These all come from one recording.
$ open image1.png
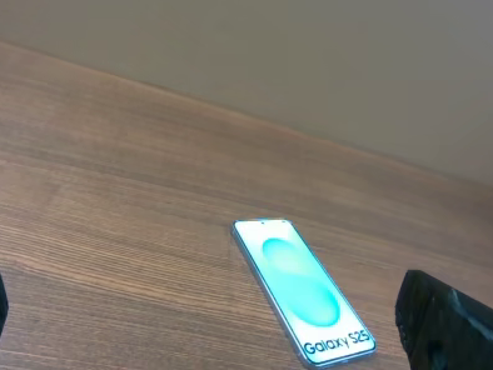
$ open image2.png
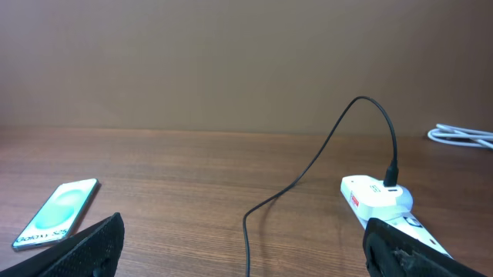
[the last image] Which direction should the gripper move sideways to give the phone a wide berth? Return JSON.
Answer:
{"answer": "right"}
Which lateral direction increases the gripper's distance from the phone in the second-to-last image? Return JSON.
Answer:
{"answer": "left"}
